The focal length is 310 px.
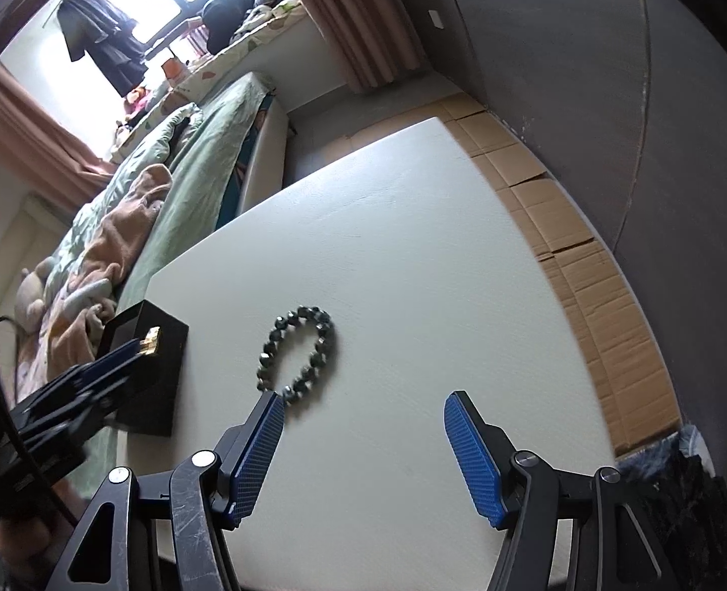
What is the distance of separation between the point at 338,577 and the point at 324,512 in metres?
0.040

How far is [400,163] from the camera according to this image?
0.823 feet

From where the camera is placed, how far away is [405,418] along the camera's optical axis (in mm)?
147

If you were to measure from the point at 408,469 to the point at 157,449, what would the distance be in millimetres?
236

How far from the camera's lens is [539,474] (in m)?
0.062

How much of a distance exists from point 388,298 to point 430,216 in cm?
6.6

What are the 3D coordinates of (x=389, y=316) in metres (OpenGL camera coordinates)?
(0.015, -0.012, -0.183)

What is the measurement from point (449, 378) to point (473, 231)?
93 millimetres

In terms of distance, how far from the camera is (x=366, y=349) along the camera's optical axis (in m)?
0.179

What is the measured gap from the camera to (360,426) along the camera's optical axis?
0.511 feet

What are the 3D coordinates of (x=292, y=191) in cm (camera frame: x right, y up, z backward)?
(-7.4, 11.0, -30.9)

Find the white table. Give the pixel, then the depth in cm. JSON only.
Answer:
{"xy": [433, 234], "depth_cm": 19.8}

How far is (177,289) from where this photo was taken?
328mm

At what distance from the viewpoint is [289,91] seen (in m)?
1.416

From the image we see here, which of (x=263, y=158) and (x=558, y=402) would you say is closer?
(x=558, y=402)

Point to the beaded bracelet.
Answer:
(299,352)

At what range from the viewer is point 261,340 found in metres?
0.221

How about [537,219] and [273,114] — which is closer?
[537,219]
